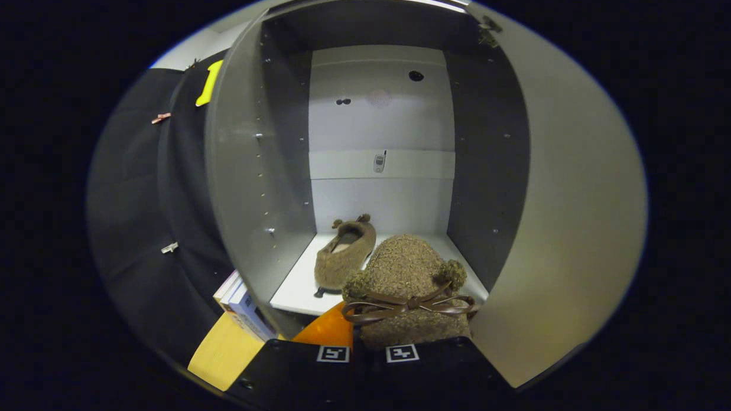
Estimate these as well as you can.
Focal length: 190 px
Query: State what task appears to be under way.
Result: The gripper seems to be putting a slipper into a cabinet or taking it out, with a similar slipper already inside.
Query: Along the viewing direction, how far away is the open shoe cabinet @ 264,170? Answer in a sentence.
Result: The open shoe cabinet @ 264,170 sits 0.261 meters from the camera.
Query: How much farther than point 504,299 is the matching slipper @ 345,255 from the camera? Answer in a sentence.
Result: The extra depth of the matching slipper @ 345,255 over point 504,299 is 0.105 meters.
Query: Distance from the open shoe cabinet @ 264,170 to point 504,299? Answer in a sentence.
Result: The segment joining point 504,299 and the open shoe cabinet @ 264,170 has a length of 0.396 meters.
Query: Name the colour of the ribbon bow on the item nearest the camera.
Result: The ribbon bow is brown.
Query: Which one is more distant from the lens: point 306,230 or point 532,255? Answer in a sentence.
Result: For point 306,230 versus point 532,255, the deeper object is point 306,230.
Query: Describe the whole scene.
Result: A wide-angle view looks into an open grey and white cabinet with a fuzzy brown slipper resting on its bottom. A second brown slipper with a bow and pom-poms is close to the camera, at the gripper. Black fabric hangs to the left, with some books or boxes and a yellow surface below it.
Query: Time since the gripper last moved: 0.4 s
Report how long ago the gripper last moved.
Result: The gripper last moved 0.4 s ago.
